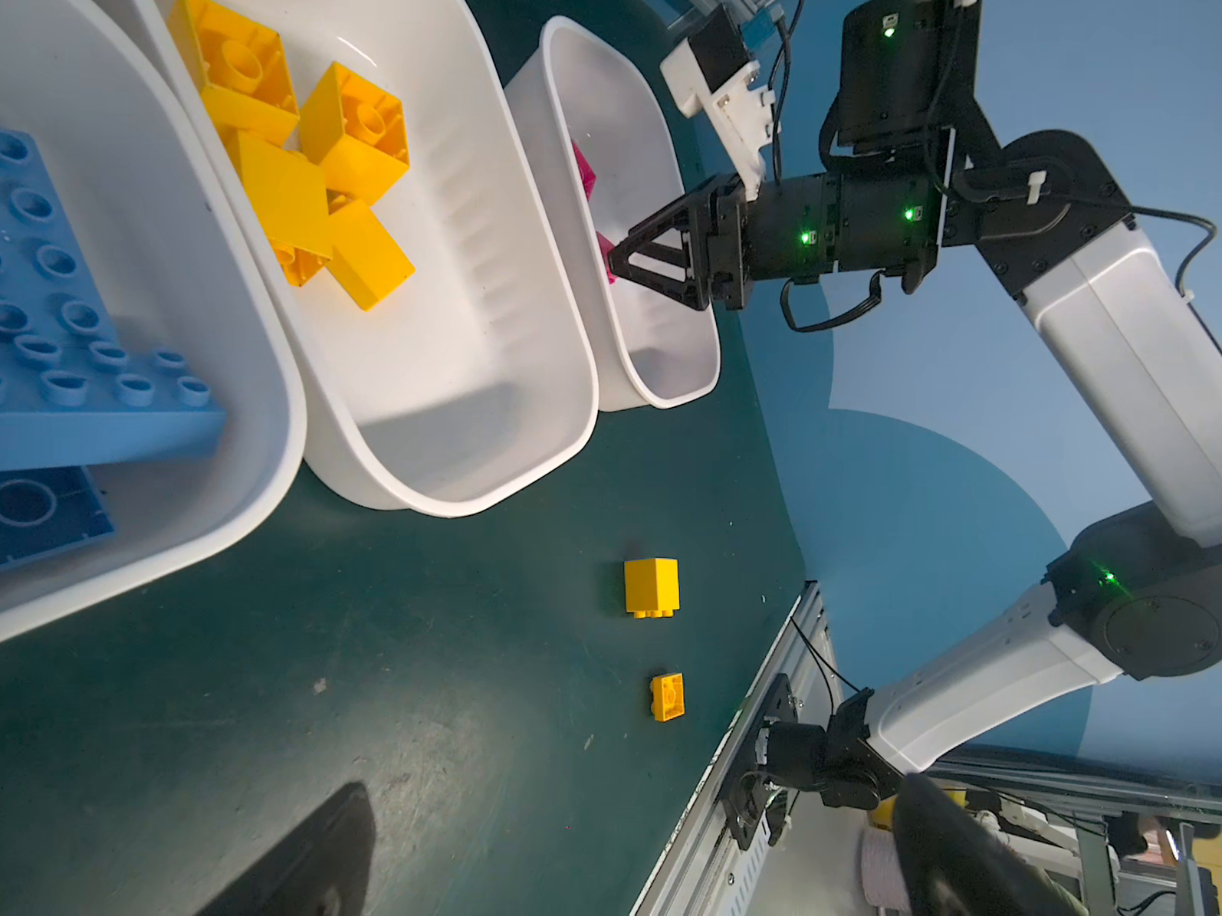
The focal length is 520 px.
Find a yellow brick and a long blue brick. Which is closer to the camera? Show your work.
Yellow brick: at (651, 576), depth ≈ 40.3 cm
Long blue brick: at (27, 403), depth ≈ 14.1 cm
Depths: 14.1 < 40.3
Answer: long blue brick
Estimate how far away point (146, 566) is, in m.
0.139
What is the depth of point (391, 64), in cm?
27.0
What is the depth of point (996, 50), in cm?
51.5
